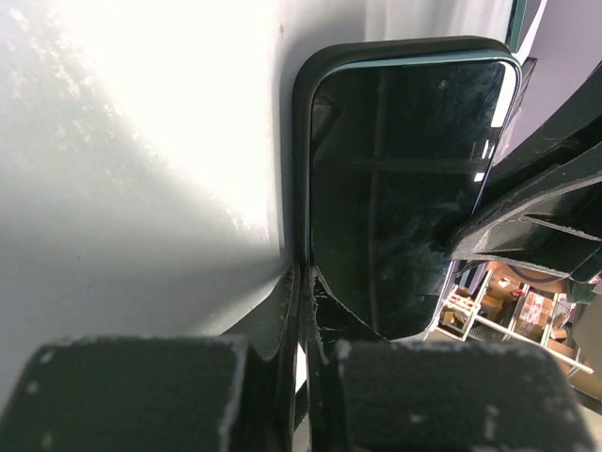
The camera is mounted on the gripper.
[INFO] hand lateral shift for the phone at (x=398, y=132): Right by 1.3 inches.
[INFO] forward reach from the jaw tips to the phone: 0.8 inches.
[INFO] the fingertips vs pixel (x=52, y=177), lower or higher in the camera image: Lower.
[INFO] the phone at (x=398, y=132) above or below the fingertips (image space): Above.
